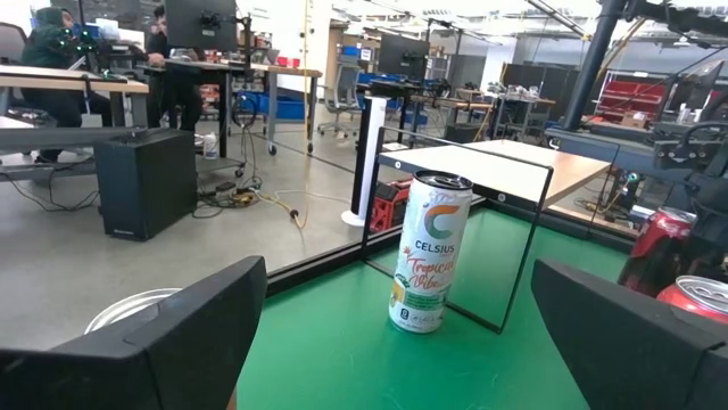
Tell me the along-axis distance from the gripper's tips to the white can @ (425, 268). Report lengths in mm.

204 millimetres

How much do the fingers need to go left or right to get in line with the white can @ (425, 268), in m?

right by 0.043 metres

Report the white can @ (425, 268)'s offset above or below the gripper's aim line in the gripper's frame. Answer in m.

down by 0.112 metres

